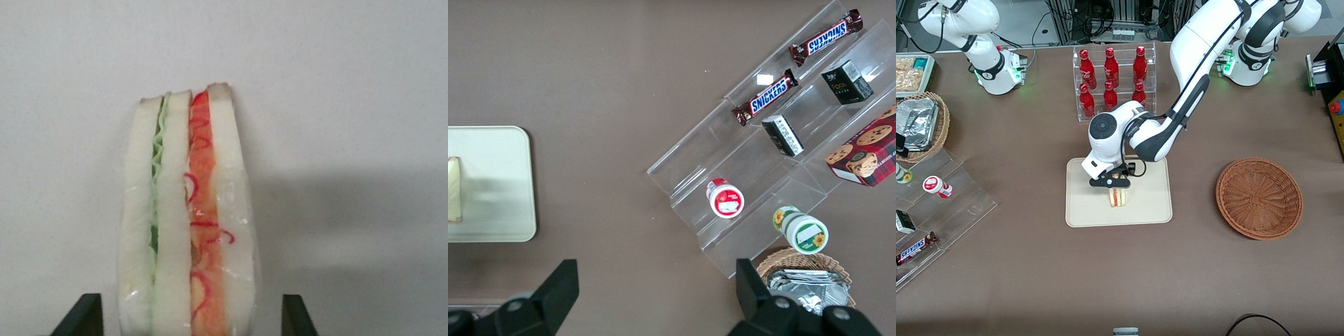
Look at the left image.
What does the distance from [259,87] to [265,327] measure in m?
0.131

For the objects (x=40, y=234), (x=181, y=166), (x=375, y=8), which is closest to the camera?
(x=181, y=166)

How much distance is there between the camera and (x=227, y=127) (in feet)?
0.598

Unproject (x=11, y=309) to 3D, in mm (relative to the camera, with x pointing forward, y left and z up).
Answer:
(225, 123, -82)

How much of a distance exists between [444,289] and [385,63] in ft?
0.412

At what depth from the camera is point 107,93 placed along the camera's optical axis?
208mm

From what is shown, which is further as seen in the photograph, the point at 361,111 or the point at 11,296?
the point at 11,296

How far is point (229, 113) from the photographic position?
0.188m

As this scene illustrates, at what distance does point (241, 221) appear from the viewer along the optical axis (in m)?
0.154

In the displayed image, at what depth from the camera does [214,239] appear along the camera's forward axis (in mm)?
150

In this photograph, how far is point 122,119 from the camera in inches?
8.23

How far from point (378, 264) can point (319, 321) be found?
0.046 metres

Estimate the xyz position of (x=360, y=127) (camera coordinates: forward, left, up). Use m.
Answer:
(0.204, -0.070, 0.021)

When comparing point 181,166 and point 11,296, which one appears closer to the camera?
point 181,166

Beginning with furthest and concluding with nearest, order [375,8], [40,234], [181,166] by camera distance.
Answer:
[40,234]
[375,8]
[181,166]

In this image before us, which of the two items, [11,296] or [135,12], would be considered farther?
[11,296]

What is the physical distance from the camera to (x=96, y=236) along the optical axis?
21.7 cm

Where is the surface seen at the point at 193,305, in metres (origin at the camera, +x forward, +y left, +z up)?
(0.135, 0.011, -0.047)

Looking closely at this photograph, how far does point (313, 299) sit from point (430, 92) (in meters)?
0.124

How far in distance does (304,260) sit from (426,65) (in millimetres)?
118

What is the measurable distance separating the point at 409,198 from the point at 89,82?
0.583 feet

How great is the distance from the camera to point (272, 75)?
0.667ft

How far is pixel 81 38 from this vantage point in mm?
205
